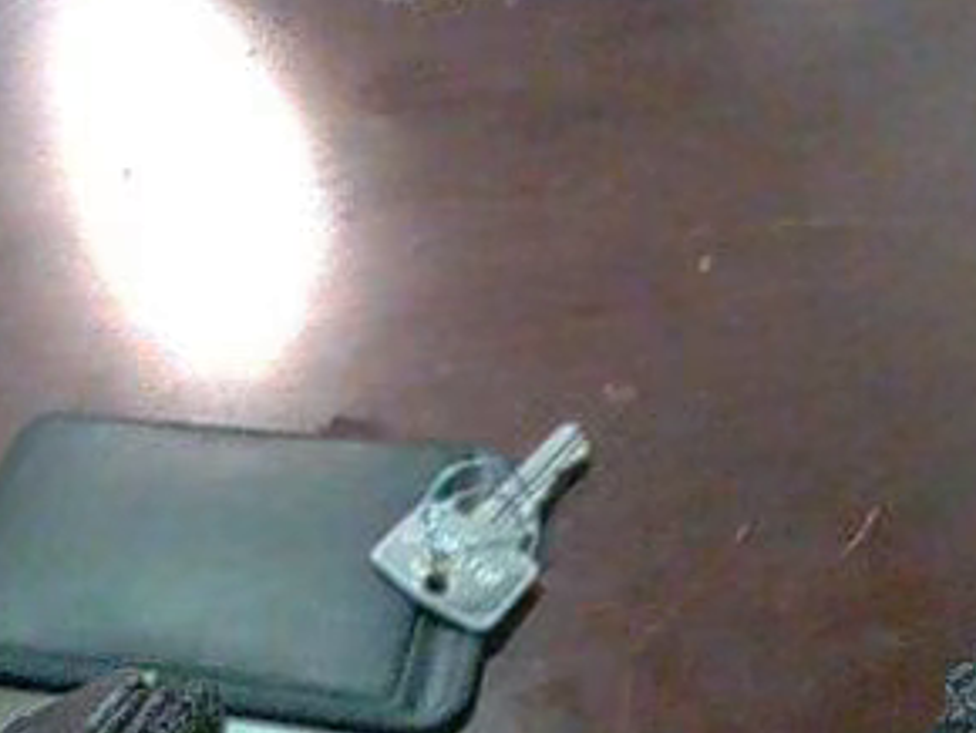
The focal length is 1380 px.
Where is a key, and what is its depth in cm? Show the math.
Pixel: (462, 553)
Opposite edges: (447, 469), (538, 554)
Size in the image = sqrt((538 - 447)**2 + (554 - 469)**2) = 125 px
True size ~ 2.5 cm
Distance = focal length * true size / size in the image = 1380 * 2.5 / 125 = 27.6 cm
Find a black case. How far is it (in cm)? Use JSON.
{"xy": [193, 553], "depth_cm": 26.1}
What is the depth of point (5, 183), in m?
0.350
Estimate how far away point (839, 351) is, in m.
0.284
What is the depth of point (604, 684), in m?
0.238
